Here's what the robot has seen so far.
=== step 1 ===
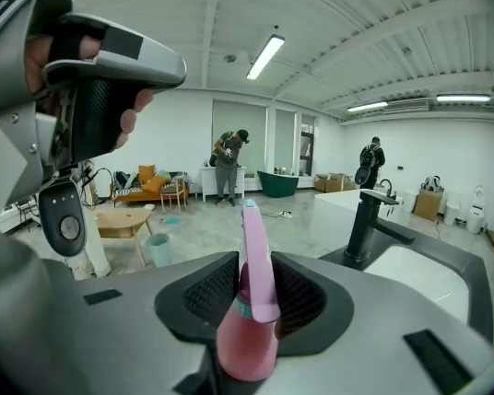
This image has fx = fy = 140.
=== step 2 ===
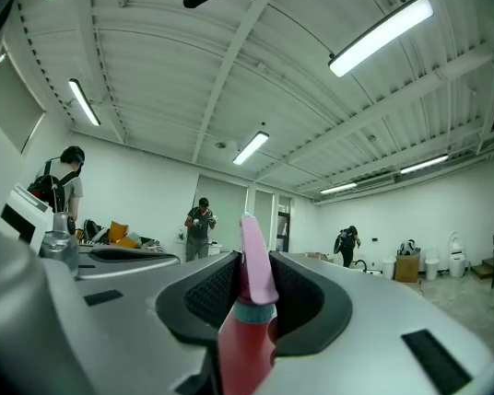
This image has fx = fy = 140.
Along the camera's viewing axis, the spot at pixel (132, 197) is 9 feet out.
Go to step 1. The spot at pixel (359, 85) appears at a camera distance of 7 feet.
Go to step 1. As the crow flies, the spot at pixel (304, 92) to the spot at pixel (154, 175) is 15 feet.
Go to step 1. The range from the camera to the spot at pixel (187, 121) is 10 feet.
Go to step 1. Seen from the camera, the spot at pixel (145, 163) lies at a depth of 10 feet.
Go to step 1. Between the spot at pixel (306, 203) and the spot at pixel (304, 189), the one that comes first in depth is the spot at pixel (306, 203).
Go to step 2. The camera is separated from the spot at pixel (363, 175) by 11 feet.
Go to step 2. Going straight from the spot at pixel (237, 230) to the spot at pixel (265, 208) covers 4 feet.
